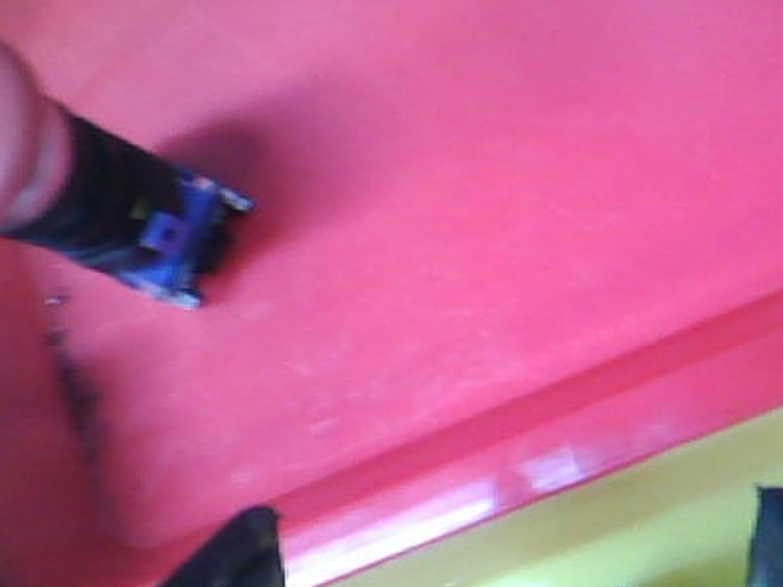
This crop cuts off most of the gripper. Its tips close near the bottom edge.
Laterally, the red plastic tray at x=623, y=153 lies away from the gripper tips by 2.2 centimetres to the right.
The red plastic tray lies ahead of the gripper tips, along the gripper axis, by 12.1 centimetres.
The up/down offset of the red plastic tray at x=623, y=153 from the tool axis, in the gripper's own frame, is 2.6 centimetres up.
